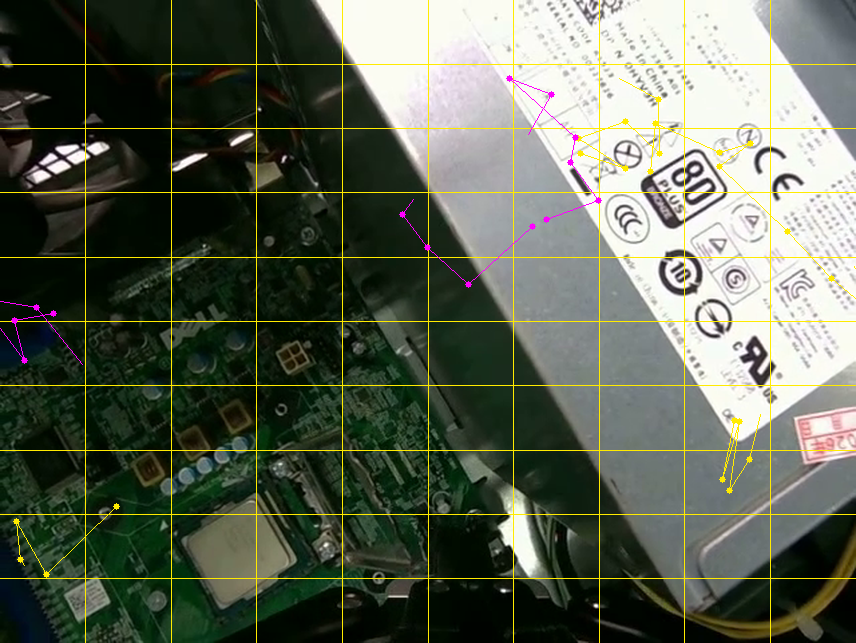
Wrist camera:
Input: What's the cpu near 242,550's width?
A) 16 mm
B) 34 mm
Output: B
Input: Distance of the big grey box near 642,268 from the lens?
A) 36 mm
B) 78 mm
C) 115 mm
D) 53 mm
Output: B
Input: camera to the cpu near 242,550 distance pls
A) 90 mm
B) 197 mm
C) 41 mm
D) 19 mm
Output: B
